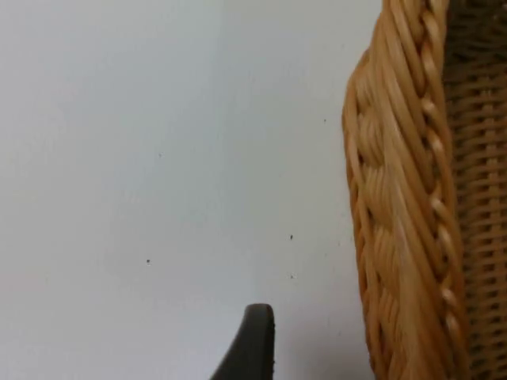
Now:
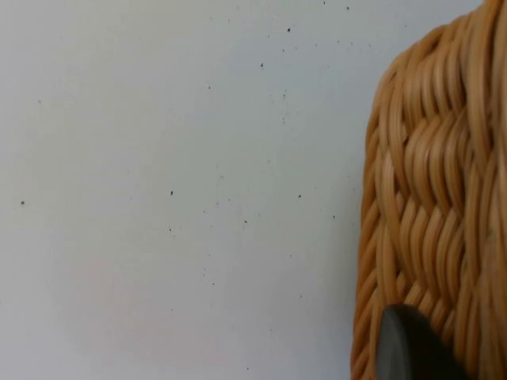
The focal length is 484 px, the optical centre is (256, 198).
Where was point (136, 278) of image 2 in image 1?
hidden
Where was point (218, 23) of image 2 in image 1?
[339, 45]
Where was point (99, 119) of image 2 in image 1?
[223, 164]
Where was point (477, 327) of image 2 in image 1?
on the gripper
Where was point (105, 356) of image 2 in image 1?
out of view
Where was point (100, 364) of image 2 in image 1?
out of view
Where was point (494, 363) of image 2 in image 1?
on the gripper
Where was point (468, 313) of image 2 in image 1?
on the gripper
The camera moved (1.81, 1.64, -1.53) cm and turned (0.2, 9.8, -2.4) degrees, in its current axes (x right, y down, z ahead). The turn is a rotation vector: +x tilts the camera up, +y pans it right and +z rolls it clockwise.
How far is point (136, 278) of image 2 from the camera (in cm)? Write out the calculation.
Match in image 1: hidden, so can't triangulate
Depth by eye ≈ 18.8 cm
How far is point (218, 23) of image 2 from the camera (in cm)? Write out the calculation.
Match in image 1: (339, 45)
Lens distortion: small
Without the rotation = (339, 45) rotated by (-0.2, -9.8, 2.4) degrees = (262, 51)
Parallax in x = 262 - 218 = 44 px
Pixels from centre = 262 - 256 = 6 px
Depth = (focal length * move right - pixels from centre * move ahead) / parallax = (484 * 1.81 - 6 * (-1.53)) / 44 = (876.04 - (-9.18)) / 44 = 885.22 / 44 = 20.1 cm
